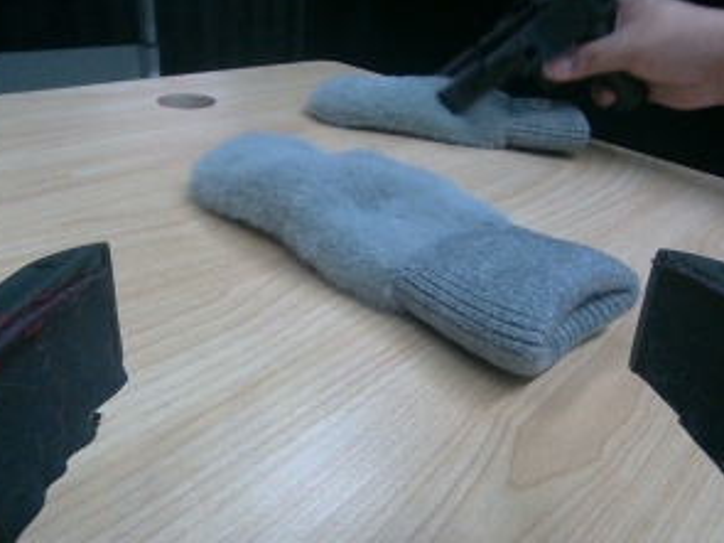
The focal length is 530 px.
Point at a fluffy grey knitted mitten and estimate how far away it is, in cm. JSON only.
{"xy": [519, 291], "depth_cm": 18.5}
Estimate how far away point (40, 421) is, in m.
0.069
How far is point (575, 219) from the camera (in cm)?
31.6
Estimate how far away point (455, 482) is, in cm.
15.1
